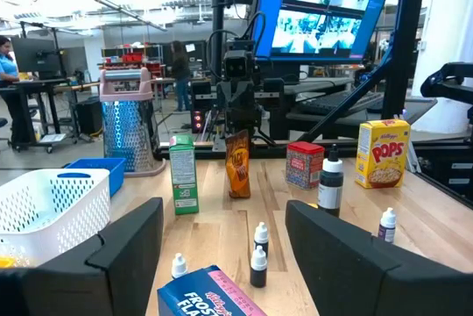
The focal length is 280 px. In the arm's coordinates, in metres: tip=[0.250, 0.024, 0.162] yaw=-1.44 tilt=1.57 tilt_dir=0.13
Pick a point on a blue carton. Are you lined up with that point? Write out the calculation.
Blue carton: at (201, 293)
Where the gripper would land if it went straight down: below the picture
Offset right in the picture ≈ -0.012 m
Offset up in the picture ≈ 0.029 m
Picture right, in the arm's axes = (cos(yaw), sin(yaw)) = (cos(-1.44), sin(-1.44)) = (0.130, -0.991)
Picture up, in the arm's axes = (-sin(yaw), cos(yaw)) = (0.991, 0.130)
Move = offset right * picture right + offset up * picture up = -0.012 * (0.130, -0.991) + 0.029 * (0.991, 0.130) = (0.027, 0.016) m
New position = tip + move = (0.250, 0.024) + (0.027, 0.016) = (0.277, 0.040) m
Distance to move = sqrt(0.027^2 + 0.016^2) = 0.031 m
Lined up (within 0.02 m)? 0.031 >= 0.02, so no
